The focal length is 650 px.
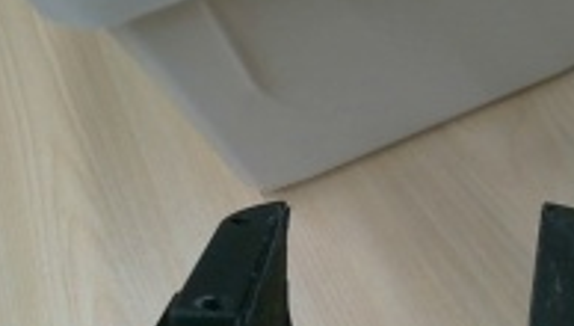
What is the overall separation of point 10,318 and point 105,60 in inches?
5.26

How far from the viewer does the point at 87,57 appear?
343 mm

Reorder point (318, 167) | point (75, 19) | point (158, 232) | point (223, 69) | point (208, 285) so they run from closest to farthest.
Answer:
point (208, 285)
point (75, 19)
point (223, 69)
point (318, 167)
point (158, 232)

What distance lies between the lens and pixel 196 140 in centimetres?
29.3

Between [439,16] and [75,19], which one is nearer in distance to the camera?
[75,19]

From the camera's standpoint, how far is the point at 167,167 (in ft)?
0.953

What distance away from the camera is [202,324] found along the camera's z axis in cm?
7.2

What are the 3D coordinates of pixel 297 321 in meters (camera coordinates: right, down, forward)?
(0.004, 0.058, 0.234)

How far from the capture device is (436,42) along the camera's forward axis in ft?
0.704

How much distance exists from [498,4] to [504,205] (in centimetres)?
7.2

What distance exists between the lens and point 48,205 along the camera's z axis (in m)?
0.301

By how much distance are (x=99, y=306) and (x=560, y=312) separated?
0.214m

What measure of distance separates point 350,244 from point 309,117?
0.172ft

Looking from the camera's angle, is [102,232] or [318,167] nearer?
[318,167]

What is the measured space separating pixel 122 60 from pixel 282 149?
133 mm

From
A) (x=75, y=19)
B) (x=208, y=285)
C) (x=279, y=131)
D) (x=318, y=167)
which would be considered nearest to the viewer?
(x=208, y=285)

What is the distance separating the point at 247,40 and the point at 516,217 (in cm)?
11.5

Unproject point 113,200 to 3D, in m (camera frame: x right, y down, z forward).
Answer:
(-0.075, 0.017, 0.291)

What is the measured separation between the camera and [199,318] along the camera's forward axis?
0.235 feet

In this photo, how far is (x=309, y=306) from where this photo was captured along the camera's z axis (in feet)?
0.773

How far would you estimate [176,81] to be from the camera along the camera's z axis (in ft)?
0.641

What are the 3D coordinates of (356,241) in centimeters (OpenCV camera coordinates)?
(2.7, 3.0, 24.3)
